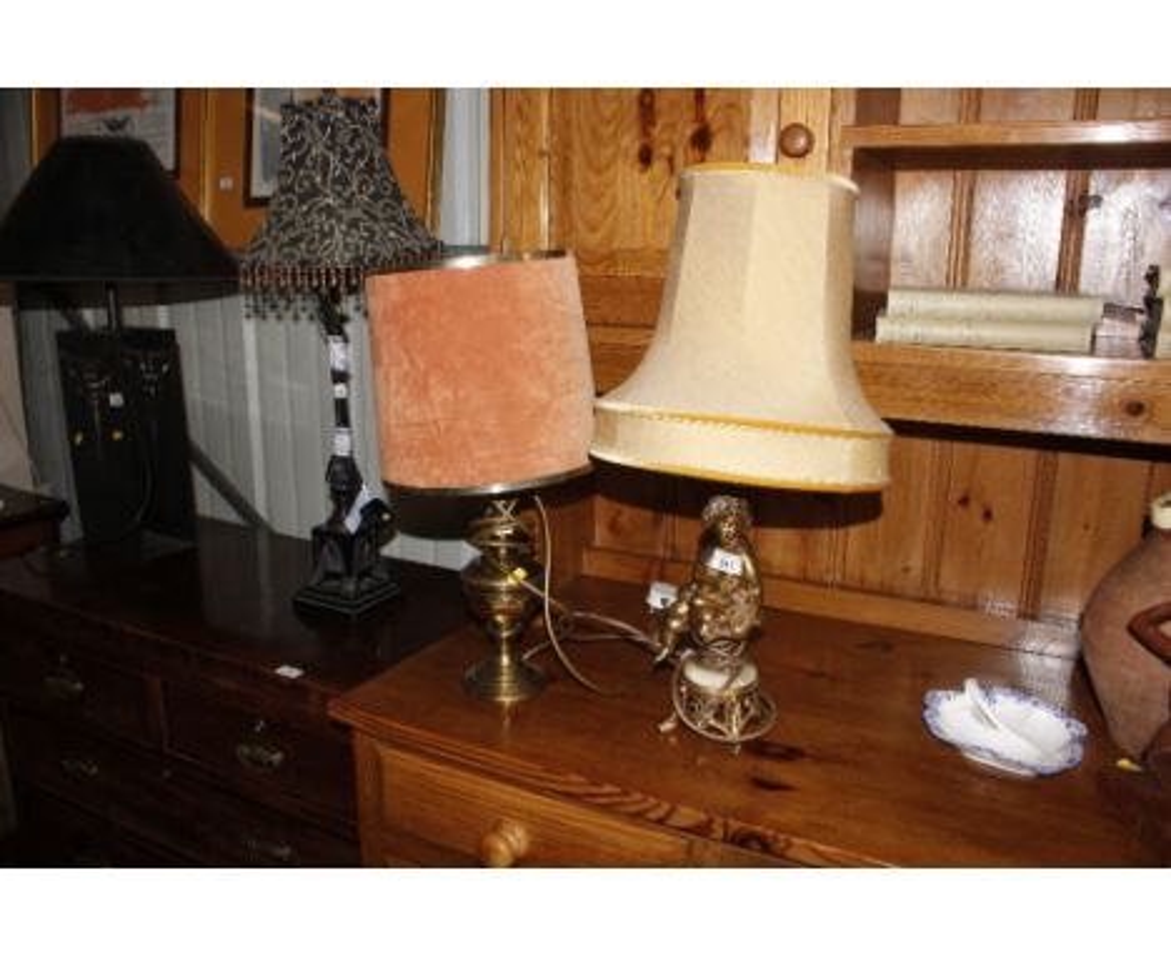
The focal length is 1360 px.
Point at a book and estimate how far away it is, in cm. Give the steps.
Position in the image: (994, 304)
Endpoints: (887, 299), (1102, 309)
Size in pixels = sqrt((1102 - 887)**2 + (309 - 299)**2) = 215 px
True size ~ 25.4 cm
Distance from the camera = focal length * true size / size in pixels = 1360 * 25.4 / 215 = 160.7 cm
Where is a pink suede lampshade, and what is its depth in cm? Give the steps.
Position in the image: (481, 374)
Endpoints: (476, 259), (486, 489)
Size in pixels = sqrt((486 - 476)**2 + (489 - 259)**2) = 230 px
True size ~ 25.8 cm
Distance from the camera = focal length * true size / size in pixels = 1360 * 25.8 / 230 = 152.6 cm
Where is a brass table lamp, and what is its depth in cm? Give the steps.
Position in the image: (746, 404)
Endpoints: (706, 734), (771, 168)
Size in pixels = sqrt((771 - 706)**2 + (734 - 168)**2) = 570 px
True size ~ 58.4 cm
Distance from the camera = focal length * true size / size in pixels = 1360 * 58.4 / 570 = 139.3 cm
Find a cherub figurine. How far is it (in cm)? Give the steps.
Position in the image: (716, 586)
Endpoints: (701, 649), (739, 499)
Size in pixels = sqrt((739 - 701)**2 + (649 - 499)**2) = 155 px
True size ~ 18.0 cm
Distance from the camera = focal length * true size / size in pixels = 1360 * 18.0 / 155 = 157.9 cm
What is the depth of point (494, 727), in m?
1.637
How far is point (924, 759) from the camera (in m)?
1.570
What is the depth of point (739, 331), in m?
1.397
